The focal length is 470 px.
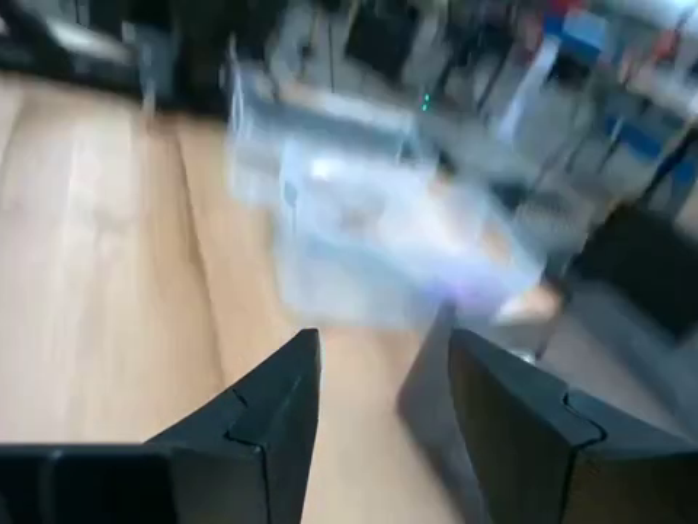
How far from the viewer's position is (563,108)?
379.3 cm

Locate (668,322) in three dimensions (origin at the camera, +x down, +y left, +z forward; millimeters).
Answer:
(259, -1369, 2010)

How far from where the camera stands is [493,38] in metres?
3.82

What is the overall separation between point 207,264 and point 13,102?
0.834ft

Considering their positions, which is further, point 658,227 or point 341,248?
point 658,227

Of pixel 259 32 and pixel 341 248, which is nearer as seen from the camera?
pixel 341 248

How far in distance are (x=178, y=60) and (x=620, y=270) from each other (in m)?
2.23

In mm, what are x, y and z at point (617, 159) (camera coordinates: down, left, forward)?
(-783, -2050, 3591)

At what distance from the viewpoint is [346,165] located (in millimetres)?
503

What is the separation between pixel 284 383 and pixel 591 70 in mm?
4247

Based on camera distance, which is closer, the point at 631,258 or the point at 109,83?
the point at 109,83

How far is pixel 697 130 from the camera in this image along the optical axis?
2741 millimetres

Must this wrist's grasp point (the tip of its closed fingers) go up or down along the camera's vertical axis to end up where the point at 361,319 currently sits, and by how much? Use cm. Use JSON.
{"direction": "down", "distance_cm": 2.6}

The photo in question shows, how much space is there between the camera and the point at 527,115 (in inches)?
155.93

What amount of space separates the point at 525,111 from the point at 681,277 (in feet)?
7.80

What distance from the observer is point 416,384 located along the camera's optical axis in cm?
29.1

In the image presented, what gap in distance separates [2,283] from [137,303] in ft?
0.24

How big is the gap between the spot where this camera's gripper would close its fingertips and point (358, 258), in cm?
24.0

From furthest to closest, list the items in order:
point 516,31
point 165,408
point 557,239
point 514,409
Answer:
point 516,31, point 557,239, point 165,408, point 514,409

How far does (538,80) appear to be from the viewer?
3826mm

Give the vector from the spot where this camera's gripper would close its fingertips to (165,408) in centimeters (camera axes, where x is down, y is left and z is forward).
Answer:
(5.9, 10.9, 14.1)

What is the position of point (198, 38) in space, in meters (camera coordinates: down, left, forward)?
(-0.233, 0.157, 0.489)

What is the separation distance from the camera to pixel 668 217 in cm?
211.9

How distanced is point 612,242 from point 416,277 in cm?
225.7

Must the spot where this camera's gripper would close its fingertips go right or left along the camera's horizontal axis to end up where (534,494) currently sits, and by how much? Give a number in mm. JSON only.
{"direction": "right", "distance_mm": 18}

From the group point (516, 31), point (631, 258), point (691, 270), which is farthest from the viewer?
point (516, 31)

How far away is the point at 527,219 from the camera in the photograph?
314.3 centimetres
